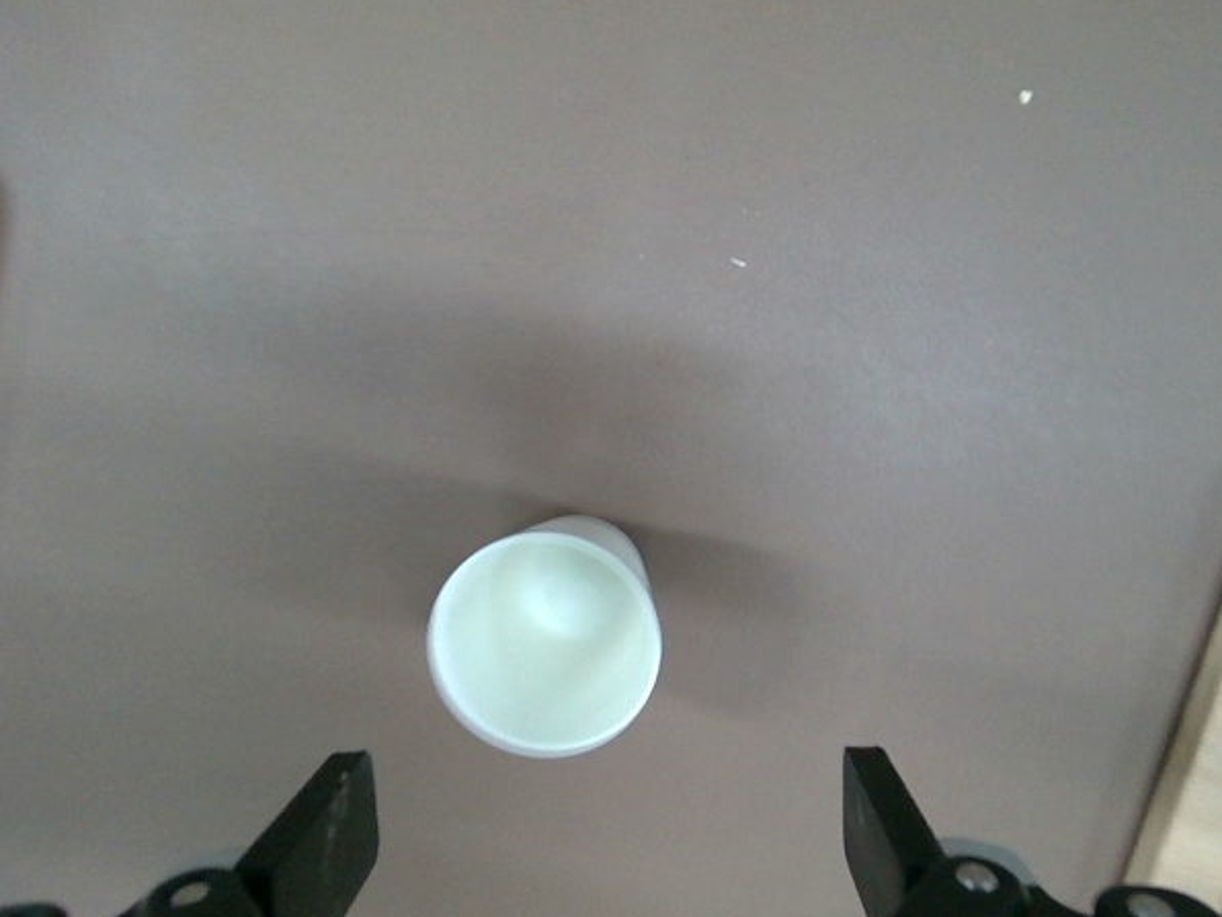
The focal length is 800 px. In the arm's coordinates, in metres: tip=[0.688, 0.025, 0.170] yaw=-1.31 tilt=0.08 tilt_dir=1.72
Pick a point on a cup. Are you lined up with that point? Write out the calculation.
Cup: pixel (544, 626)
Going straight down, the gripper lands at: (652, 615)
Offset right in the picture: about -0.052 m
Offset up in the picture: about -0.024 m
Picture right, in the arm's axes = (cos(yaw), sin(yaw)) = (cos(-1.31), sin(-1.31)) = (0.258, -0.966)
Picture up, in the arm's axes = (-sin(yaw), cos(yaw)) = (0.966, 0.258)
Move = offset right * picture right + offset up * picture up = -0.052 * (0.258, -0.966) + (-0.024) * (0.966, 0.258) = (-0.037, 0.044) m
New position = tip + move = (0.688, 0.025) + (-0.037, 0.044) = (0.651, 0.069) m
Length of the move = sqrt((-0.037)^2 + 0.044^2) = 0.057 m
Lined up (within 0.02 m)? 0.057 >= 0.02, so no
